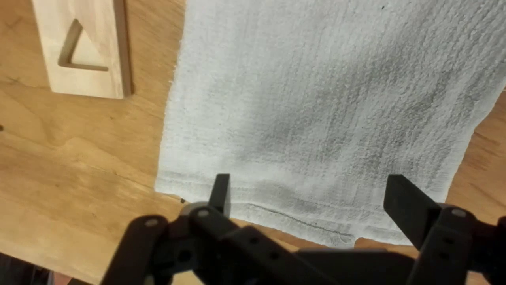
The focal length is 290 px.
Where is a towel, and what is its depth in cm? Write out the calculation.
Position in the image: (300, 102)
Endpoints: (164, 123), (478, 123)
Apparent span = 478 - 164 = 314 px
Physical span: about 22.1 cm
Depth = focal length * physical span / apparent span = 290 * 22.1 / 314 = 20.4 cm
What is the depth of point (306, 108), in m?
0.196
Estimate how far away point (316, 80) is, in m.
0.188
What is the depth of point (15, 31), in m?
0.208
